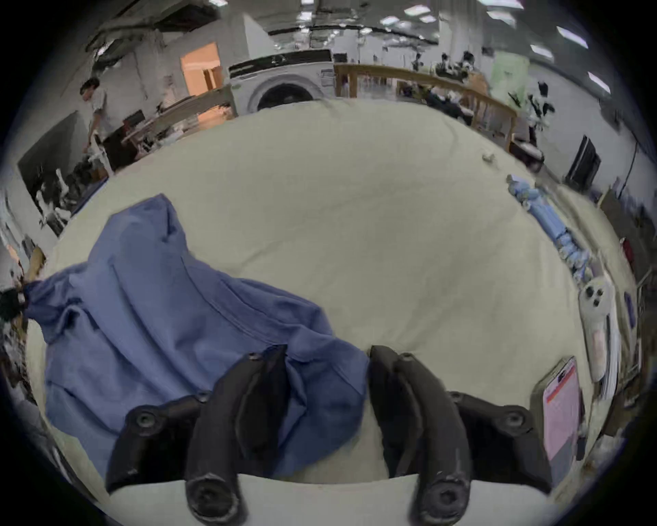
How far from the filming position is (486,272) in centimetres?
13.1

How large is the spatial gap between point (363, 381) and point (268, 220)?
14.9 cm

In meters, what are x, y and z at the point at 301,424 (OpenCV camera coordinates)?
(-0.014, 0.080, 0.075)

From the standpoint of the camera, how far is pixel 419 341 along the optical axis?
0.350 feet

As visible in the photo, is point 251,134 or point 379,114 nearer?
point 251,134

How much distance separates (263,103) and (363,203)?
1.176m

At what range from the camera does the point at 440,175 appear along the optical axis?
211 mm

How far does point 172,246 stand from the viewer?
14.7 cm

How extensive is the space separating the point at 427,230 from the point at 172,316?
0.210m

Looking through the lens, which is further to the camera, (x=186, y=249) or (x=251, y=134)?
(x=251, y=134)

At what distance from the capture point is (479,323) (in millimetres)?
108

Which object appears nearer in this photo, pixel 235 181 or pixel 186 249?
pixel 186 249

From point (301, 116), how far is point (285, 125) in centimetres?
7.3

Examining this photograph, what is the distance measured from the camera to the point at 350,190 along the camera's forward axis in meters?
0.189

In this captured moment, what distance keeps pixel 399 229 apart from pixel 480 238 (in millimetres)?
88

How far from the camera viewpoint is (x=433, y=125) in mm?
360

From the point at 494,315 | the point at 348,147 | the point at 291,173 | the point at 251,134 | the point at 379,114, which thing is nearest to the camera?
the point at 494,315

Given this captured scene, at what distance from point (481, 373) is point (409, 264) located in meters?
0.097

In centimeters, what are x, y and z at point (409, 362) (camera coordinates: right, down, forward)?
(3.7, 4.5, 7.6)

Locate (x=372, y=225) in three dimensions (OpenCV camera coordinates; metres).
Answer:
(0.038, -0.032, 0.161)

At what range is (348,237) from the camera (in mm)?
154

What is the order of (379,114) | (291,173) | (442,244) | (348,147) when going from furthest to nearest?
(379,114), (348,147), (291,173), (442,244)

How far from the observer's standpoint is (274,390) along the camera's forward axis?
76 mm
